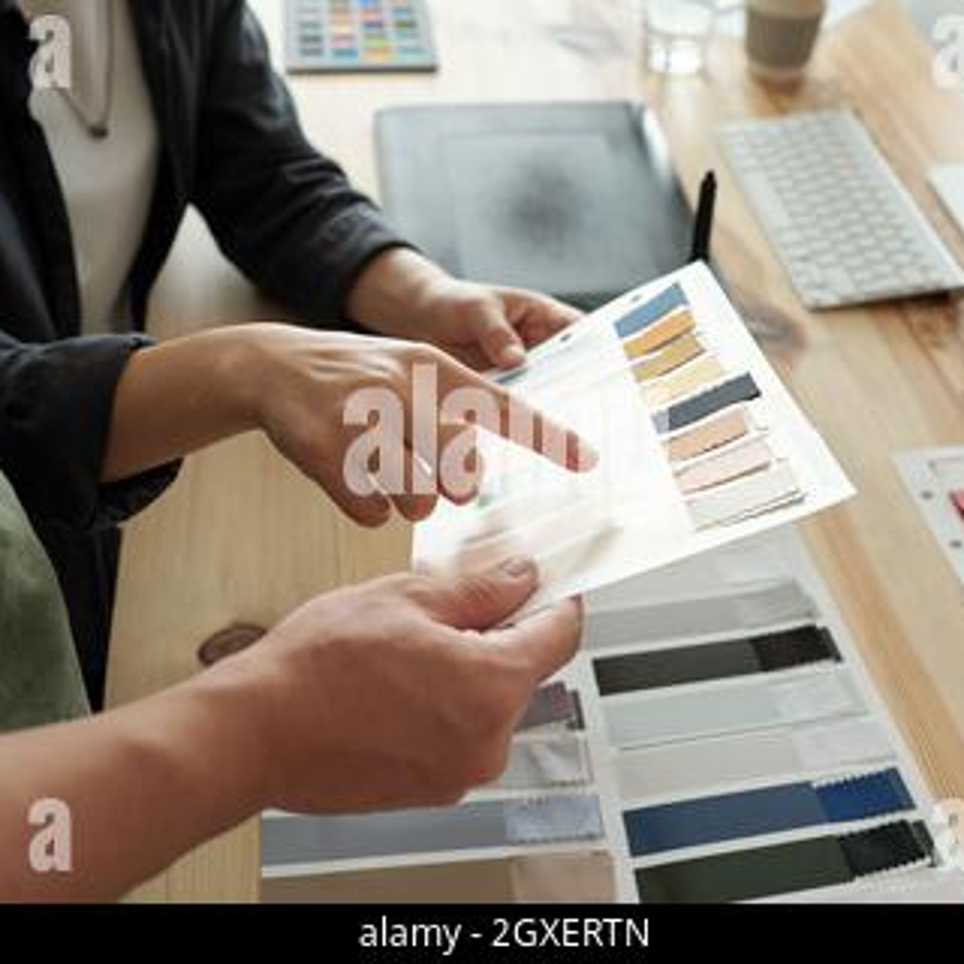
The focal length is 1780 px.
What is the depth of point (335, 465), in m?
1.10
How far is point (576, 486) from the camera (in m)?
1.10
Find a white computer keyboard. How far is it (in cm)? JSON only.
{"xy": [835, 212], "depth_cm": 143.0}
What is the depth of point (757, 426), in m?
1.08
